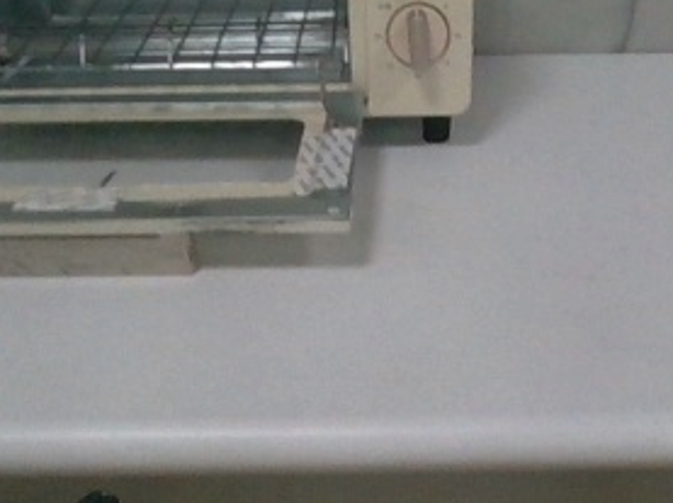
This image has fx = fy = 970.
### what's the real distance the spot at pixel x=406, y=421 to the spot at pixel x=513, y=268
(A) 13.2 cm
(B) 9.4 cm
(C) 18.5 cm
(A)

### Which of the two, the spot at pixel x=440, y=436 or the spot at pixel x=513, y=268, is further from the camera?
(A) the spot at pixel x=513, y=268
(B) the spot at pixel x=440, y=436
(A)

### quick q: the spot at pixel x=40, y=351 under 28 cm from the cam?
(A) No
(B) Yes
(A)

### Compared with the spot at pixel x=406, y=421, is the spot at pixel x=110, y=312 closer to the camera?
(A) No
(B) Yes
(A)

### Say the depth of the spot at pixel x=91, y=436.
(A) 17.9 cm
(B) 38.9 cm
(B)

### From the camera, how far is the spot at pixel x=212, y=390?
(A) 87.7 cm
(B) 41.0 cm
(B)

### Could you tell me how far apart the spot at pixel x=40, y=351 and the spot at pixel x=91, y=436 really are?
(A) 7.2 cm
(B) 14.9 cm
(A)

